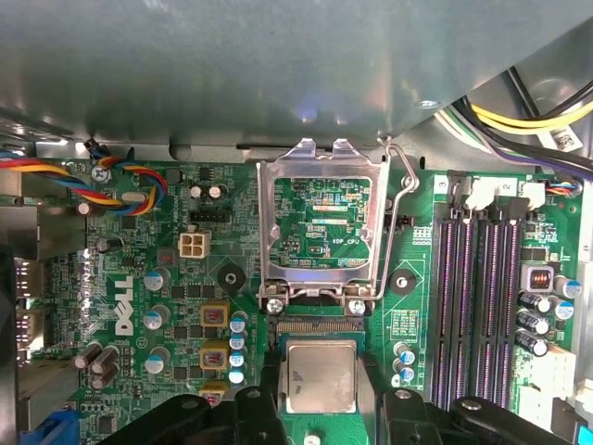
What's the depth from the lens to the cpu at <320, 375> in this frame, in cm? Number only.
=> 15.4
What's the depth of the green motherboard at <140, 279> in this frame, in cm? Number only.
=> 15.7
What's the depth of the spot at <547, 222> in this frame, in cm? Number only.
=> 16.2
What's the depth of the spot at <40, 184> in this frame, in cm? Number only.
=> 13.7
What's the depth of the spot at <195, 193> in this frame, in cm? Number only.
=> 14.6
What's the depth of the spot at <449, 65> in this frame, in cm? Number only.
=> 6.4
